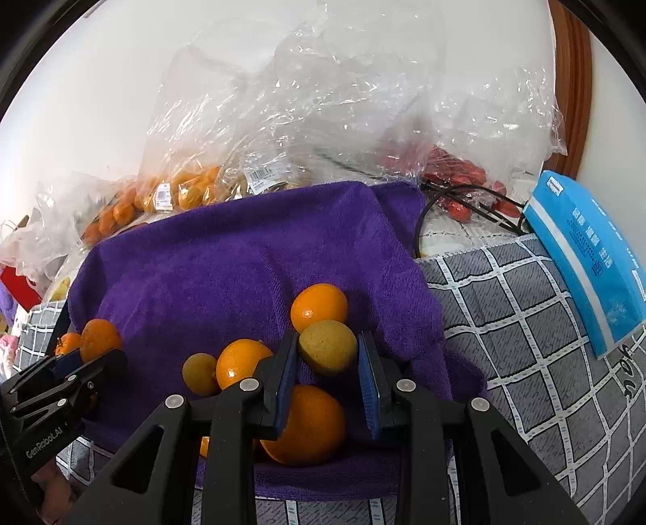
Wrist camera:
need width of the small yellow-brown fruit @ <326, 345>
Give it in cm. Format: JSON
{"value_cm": 2.6}

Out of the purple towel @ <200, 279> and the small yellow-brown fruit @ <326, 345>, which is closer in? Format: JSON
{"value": "small yellow-brown fruit"}

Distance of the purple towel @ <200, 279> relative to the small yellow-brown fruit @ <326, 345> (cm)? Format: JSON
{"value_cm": 13.9}

